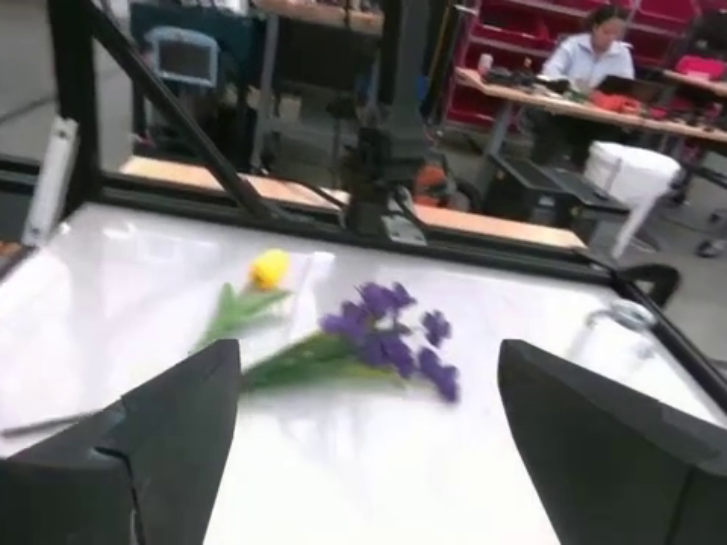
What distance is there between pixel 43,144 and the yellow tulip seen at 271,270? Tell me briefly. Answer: About 2.84 metres apart.
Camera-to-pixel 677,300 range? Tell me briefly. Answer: Pixel 677,300 sits about 2.77 metres away.
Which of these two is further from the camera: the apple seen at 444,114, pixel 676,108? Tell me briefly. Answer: This photo doesn't show any apple.
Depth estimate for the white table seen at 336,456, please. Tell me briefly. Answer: About 0.36 metres from the camera.
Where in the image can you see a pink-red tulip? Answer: There isn't a pink-red tulip in this view.
